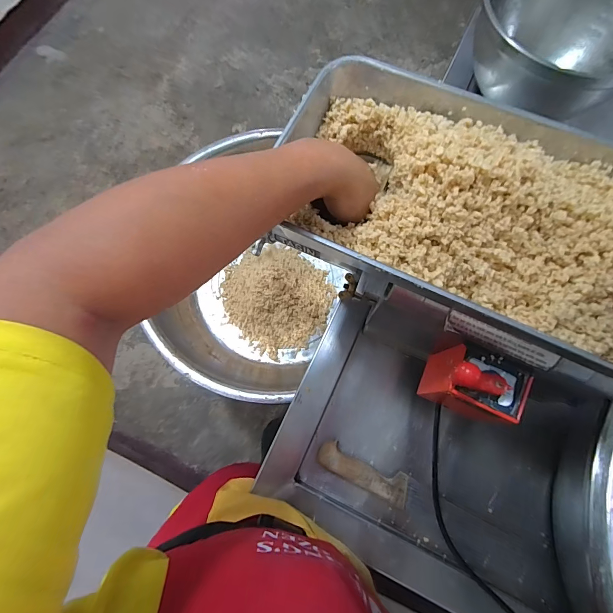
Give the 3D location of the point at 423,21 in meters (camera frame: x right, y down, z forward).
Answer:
(0.650, -1.579, 1.825)

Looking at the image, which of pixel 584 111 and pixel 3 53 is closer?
pixel 584 111

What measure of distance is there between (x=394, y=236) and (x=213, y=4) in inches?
98.65

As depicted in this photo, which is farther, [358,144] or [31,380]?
[358,144]

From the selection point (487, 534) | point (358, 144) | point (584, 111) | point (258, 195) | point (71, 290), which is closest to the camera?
point (71, 290)

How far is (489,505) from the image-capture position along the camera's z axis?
1.570ft

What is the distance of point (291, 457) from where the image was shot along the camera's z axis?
0.484 meters

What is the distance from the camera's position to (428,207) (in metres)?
0.284

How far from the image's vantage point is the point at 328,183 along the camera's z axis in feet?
0.833

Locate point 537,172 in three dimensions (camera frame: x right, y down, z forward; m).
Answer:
(0.196, -0.114, 0.279)

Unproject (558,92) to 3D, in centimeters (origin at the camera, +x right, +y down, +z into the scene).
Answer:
(43.9, -37.2, 57.3)

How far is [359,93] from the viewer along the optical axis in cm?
34.4

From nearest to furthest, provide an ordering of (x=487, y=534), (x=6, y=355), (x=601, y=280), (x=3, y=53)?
1. (x=6, y=355)
2. (x=601, y=280)
3. (x=487, y=534)
4. (x=3, y=53)

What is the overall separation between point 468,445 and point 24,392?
536mm

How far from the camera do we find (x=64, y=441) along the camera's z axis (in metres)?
0.134

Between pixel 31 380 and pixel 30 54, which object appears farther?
pixel 30 54

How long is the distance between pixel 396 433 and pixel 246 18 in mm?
2508

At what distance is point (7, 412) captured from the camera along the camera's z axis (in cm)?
12.5

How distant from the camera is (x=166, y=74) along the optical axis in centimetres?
194.0

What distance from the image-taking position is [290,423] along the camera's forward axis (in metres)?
0.493

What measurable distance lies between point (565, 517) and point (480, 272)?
1.120 feet

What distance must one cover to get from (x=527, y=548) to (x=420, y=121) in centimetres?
58.1

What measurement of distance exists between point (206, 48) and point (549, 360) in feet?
7.917
